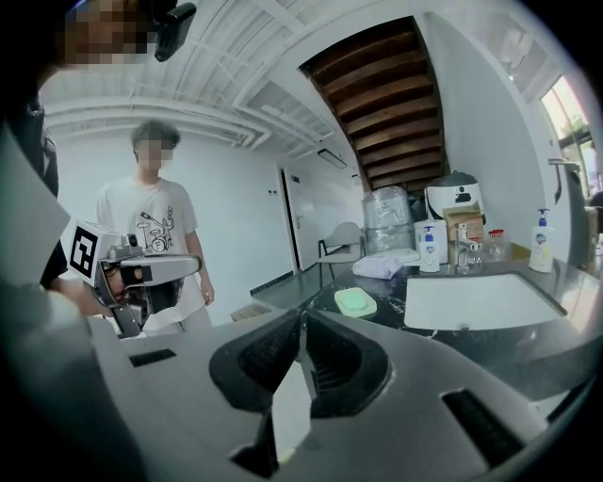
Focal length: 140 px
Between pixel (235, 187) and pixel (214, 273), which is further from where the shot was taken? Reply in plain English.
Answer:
pixel (235, 187)
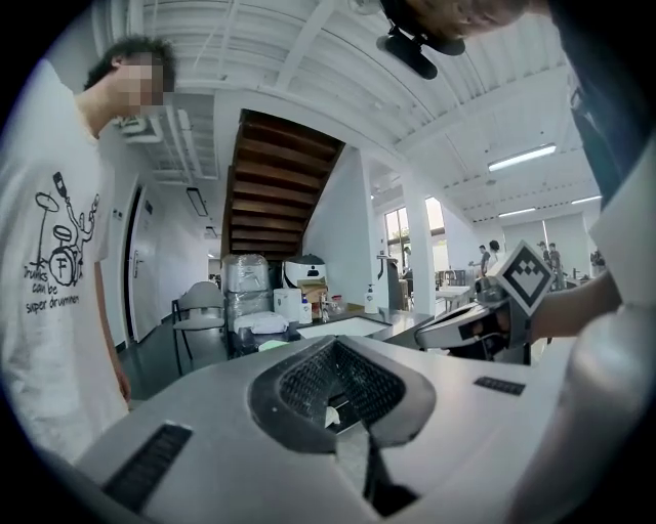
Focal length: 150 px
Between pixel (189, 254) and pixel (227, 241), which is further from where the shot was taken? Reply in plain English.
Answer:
pixel (189, 254)
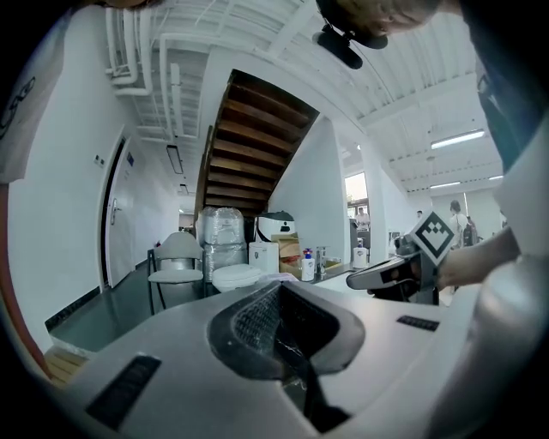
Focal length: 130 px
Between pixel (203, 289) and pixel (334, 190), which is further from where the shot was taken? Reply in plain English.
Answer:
pixel (334, 190)
